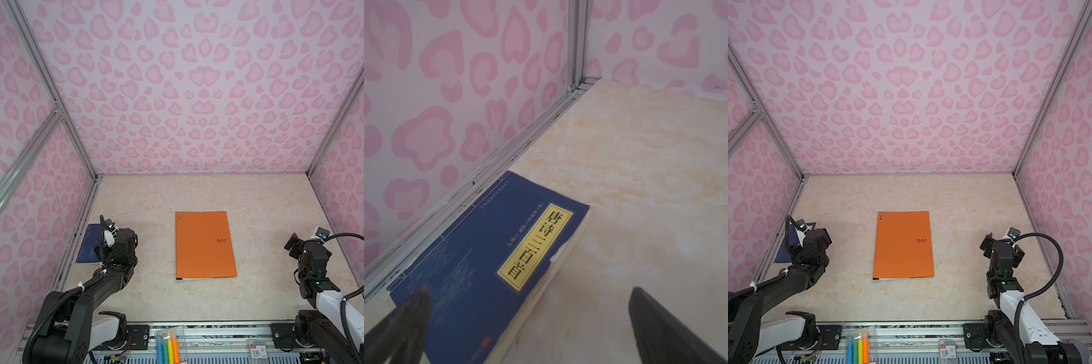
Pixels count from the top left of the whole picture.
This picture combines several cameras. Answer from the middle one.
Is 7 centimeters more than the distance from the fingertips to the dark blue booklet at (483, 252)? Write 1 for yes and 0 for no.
0
